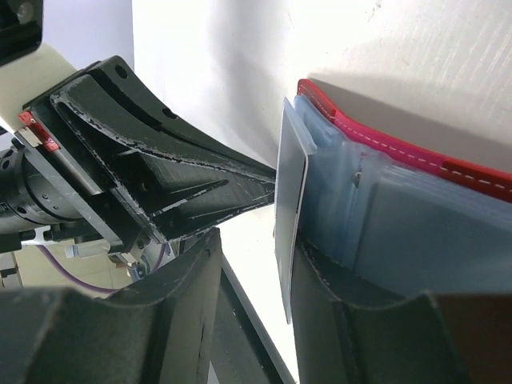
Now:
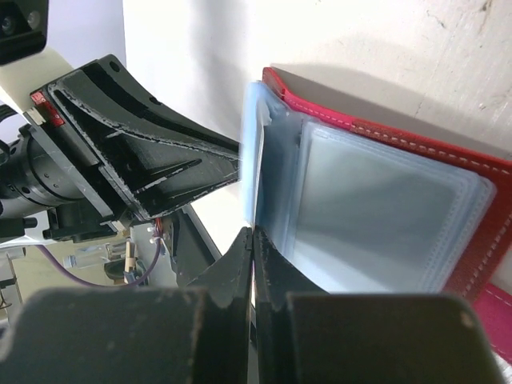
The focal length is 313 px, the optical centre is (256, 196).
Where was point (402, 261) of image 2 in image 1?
hidden
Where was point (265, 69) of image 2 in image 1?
[301, 81]
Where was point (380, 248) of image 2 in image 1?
hidden
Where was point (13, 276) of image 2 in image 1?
[14, 265]
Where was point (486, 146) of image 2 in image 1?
out of view
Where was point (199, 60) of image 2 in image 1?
[218, 56]
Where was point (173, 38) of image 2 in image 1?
[187, 29]
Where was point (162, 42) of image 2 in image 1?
[175, 32]
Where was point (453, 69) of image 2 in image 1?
out of view
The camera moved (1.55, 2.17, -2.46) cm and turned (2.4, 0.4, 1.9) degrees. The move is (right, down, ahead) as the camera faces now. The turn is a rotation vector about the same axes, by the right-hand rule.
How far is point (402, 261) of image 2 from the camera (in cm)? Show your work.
Match in image 1: hidden, so can't triangulate
Depth by eye ≈ 12.2 cm
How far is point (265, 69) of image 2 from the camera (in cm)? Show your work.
Match in image 1: (301, 81)
Lens distortion: small
With the camera's turn undone = (301, 81) rotated by (-2.4, -0.4, -1.9) degrees = (295, 94)
Shift in x = 295 - 265 = 30 px
Pixels from centre = 295 - 256 = 39 px
Depth = (focal length · move right - pixels from centre · move ahead) / shift = (313 · 1.55 - 39 · (-2.46)) / 30 = (485.15 - (-95.94)) / 30 = 581.09 / 30 = 19.4 cm
